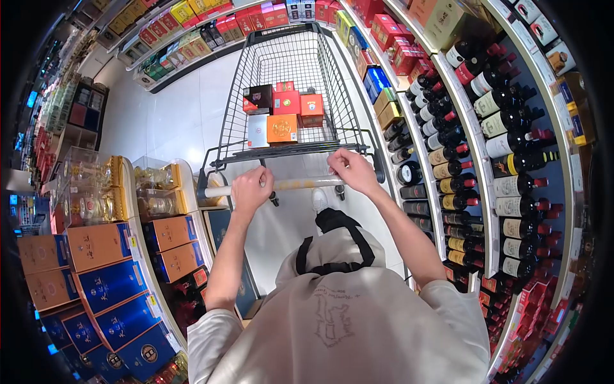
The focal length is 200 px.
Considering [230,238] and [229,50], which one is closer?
[230,238]

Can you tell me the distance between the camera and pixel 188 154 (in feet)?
5.030

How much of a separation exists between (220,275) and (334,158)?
1.254 feet

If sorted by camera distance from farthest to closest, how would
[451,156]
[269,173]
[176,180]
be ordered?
[176,180] → [451,156] → [269,173]

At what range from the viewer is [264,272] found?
56.53 inches

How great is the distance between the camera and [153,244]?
25.64 inches

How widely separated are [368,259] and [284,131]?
0.542 metres

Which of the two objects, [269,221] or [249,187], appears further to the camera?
[269,221]

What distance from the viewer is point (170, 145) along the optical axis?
1507mm

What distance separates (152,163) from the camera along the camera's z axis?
0.777m

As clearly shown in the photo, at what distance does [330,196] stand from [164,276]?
44.79 inches

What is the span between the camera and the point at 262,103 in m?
0.727

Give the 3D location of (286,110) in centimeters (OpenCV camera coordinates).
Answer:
(-7.4, -33.4, 75.9)

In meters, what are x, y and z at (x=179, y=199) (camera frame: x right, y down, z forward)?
(-0.693, 0.041, 0.934)

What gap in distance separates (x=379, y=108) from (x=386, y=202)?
1.065 metres

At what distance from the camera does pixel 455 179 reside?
69.9 centimetres

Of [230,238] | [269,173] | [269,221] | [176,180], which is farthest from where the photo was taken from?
[269,221]

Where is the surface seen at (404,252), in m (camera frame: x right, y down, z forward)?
(0.219, 0.131, 0.378)

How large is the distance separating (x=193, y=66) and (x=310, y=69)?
136.3 cm

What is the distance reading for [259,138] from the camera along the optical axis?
0.810 meters

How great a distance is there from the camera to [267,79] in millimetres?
984

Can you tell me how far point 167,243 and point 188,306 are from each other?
33.6cm

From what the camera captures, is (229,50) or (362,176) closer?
(362,176)
